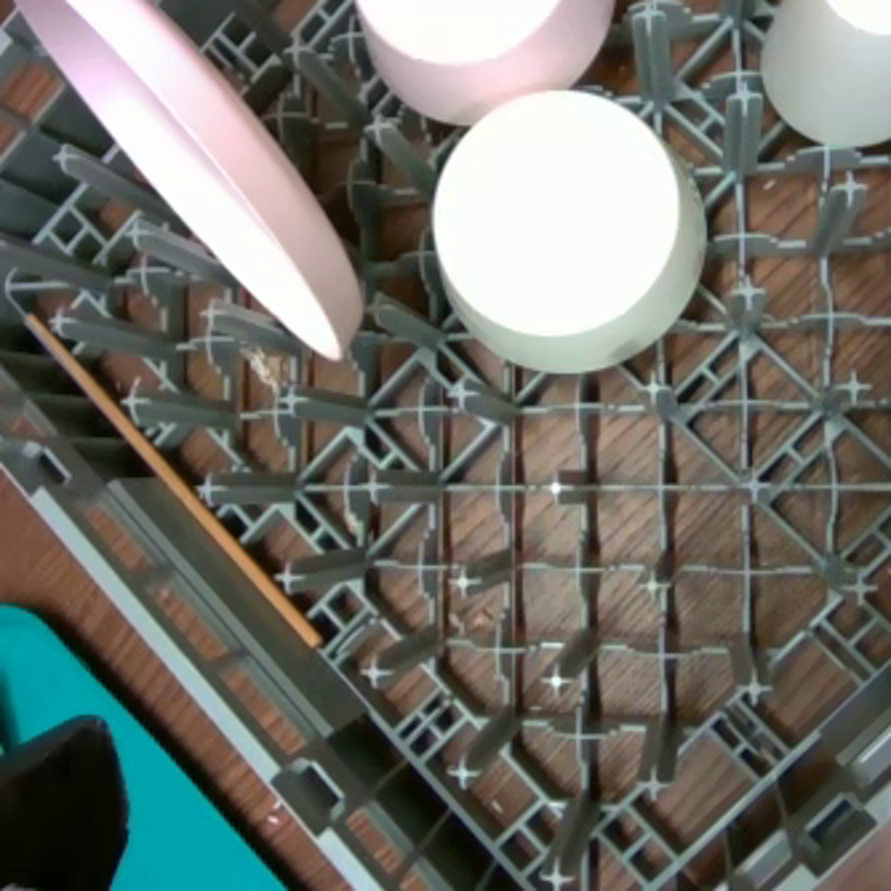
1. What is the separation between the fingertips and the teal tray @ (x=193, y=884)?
Around 44.8 cm to the teal tray @ (x=193, y=884).
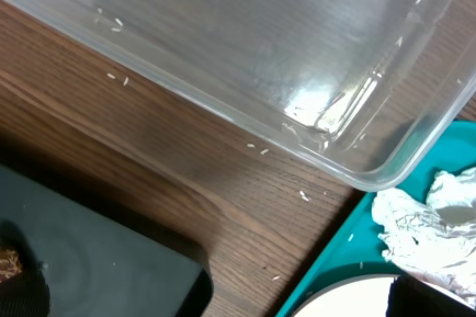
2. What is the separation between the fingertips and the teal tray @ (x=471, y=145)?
Around 25.9 cm to the teal tray @ (x=471, y=145).
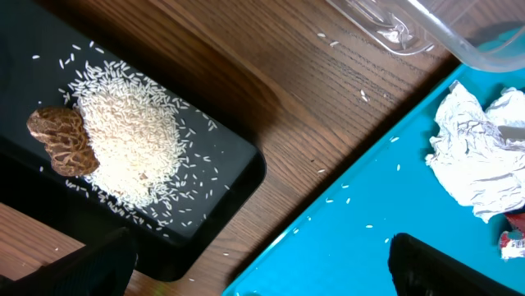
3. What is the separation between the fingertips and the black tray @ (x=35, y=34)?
Around 25.2 cm to the black tray @ (x=35, y=34).
